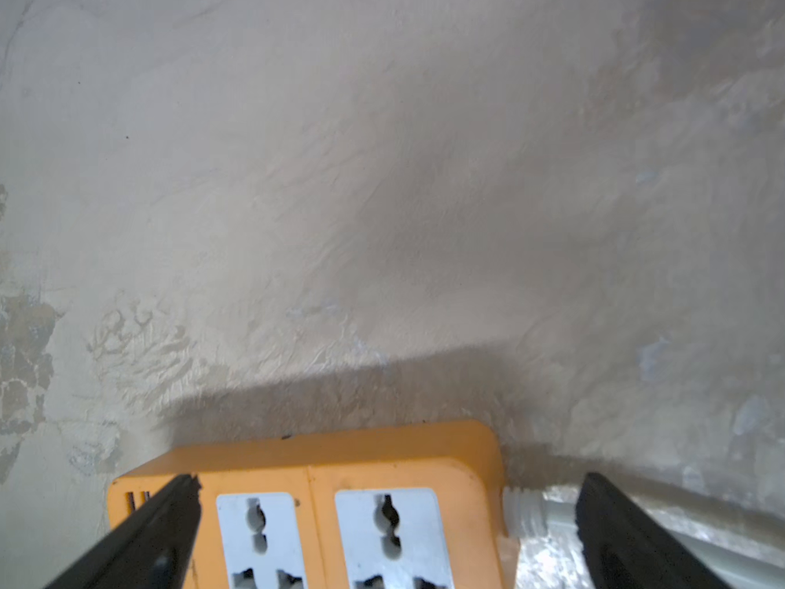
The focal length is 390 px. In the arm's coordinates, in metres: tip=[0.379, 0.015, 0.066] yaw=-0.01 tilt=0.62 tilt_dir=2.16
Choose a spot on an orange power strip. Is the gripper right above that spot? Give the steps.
Orange power strip: at (350, 458)
Going straight down, the gripper lands at: (416, 469)
Offset right in the image ≈ -0.024 m
Offset up in the image ≈ -0.001 m
Image right, in the arm's axes = (cos(yaw), sin(yaw)) = (cos(-0.01), sin(-0.01)) = (1.000, -0.010)
Image up, in the arm's axes = (-sin(yaw), cos(yaw)) = (0.010, 1.000)
Move = offset right × image right + offset up × image up = -0.024 × (1.000, -0.010) + (-0.001) × (0.010, 1.000) = (-0.024, -0.001) m
New position = tip + move = (0.379, 0.015) + (-0.024, -0.001) = (0.355, 0.014) m
Length of the move = √((-0.024)² + (-0.001)²) = 0.024 m
Lined up (within 0.02 m)? 0.024 ≥ 0.02, so no
